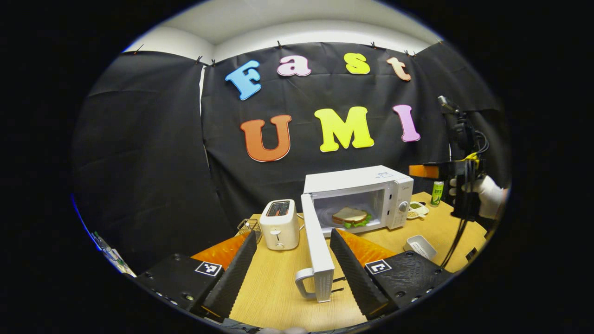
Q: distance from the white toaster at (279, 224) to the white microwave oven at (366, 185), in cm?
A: approx. 32.2 cm
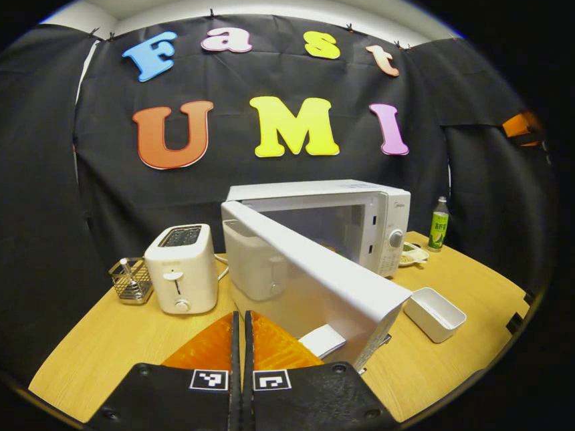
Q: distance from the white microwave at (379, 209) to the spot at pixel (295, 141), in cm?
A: approx. 48.0 cm
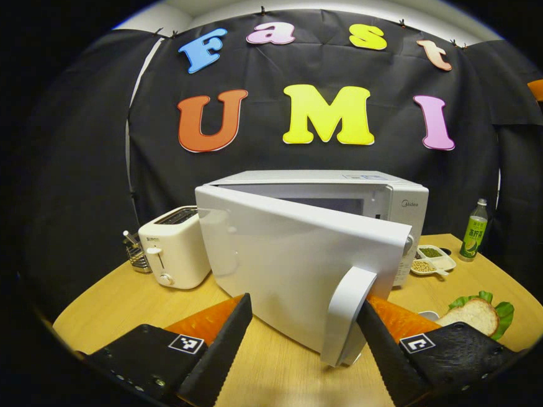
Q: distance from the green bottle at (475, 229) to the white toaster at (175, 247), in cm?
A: approx. 71.2 cm
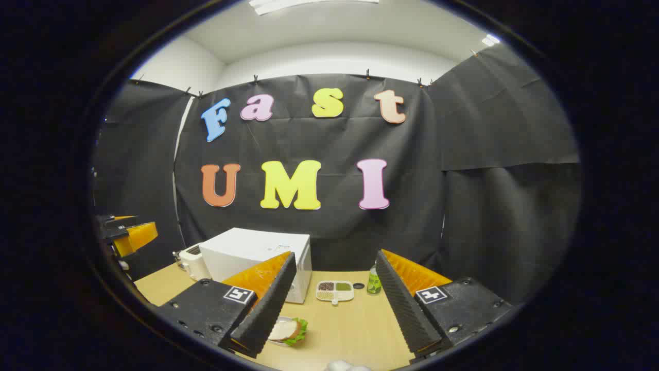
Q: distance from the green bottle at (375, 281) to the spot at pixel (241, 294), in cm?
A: approx. 60.9 cm
